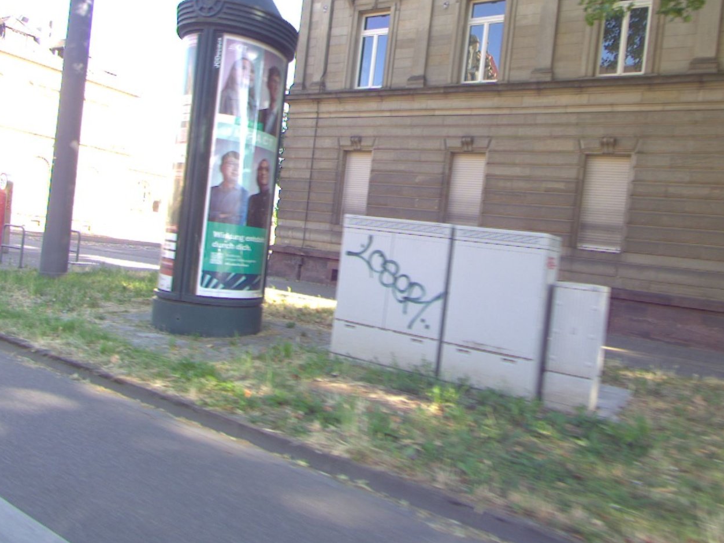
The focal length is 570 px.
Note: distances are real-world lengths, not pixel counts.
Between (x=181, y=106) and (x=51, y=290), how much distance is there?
3.72m

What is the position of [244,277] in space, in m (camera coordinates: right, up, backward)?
(-1.63, -0.08, -8.08)

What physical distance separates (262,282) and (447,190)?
7554 millimetres

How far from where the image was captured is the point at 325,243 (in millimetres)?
16784

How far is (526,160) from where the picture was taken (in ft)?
43.9

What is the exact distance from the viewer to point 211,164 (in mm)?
7806

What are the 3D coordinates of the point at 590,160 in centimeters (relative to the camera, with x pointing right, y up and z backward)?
(530, 249, -1285)

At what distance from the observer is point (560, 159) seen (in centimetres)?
1291

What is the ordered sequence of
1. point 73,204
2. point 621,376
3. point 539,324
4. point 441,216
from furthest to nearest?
point 441,216 → point 73,204 → point 621,376 → point 539,324

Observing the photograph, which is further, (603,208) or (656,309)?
(603,208)

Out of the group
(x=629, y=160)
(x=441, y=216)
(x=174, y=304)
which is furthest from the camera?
(x=441, y=216)

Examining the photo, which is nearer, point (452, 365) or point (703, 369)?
point (452, 365)

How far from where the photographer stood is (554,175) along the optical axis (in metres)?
13.0

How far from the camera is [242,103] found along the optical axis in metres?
7.84

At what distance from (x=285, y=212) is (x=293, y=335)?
9.43 m

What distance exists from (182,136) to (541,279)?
519cm

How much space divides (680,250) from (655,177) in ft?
5.27

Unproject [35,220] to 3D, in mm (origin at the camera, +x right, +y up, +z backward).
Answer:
(-21072, 3214, -38642)

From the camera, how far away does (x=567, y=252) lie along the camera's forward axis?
1280 centimetres

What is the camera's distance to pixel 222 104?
775cm

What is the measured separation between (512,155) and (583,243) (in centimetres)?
265

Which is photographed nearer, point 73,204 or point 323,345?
point 323,345

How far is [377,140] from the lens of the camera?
1585 cm
